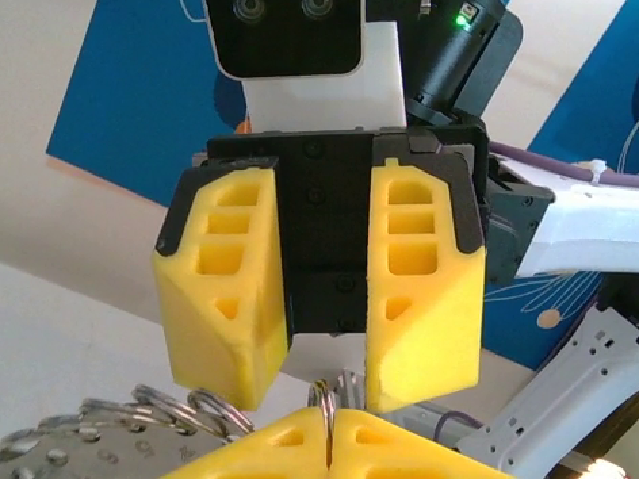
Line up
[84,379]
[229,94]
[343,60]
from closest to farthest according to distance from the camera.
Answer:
[343,60] < [84,379] < [229,94]

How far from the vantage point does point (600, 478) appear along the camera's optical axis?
34.77 inches

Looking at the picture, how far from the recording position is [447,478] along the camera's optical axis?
69mm

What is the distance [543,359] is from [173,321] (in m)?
0.829

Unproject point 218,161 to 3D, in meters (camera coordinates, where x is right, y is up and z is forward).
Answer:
(-0.030, 0.023, 0.157)

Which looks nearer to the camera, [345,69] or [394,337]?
[394,337]

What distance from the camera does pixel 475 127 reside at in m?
0.180

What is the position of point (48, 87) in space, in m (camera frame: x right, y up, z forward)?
(-0.323, 0.181, 0.631)

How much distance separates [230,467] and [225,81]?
61.6 centimetres

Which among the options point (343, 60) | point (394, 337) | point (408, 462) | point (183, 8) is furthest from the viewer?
point (183, 8)

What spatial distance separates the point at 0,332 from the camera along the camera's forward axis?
55.6 centimetres

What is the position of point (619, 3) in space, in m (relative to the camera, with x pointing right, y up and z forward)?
(0.356, 0.280, 0.623)

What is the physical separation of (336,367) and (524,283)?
30.6 centimetres

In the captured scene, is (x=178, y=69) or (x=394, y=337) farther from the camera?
(x=178, y=69)

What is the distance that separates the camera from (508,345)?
2.673ft

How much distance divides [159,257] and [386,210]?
53 millimetres

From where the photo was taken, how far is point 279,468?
0.234ft

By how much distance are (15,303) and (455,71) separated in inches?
22.31

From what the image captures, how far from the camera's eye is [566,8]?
623 millimetres

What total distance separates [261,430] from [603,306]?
43.3cm

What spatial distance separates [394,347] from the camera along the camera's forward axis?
0.317 feet

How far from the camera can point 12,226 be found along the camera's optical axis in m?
0.697
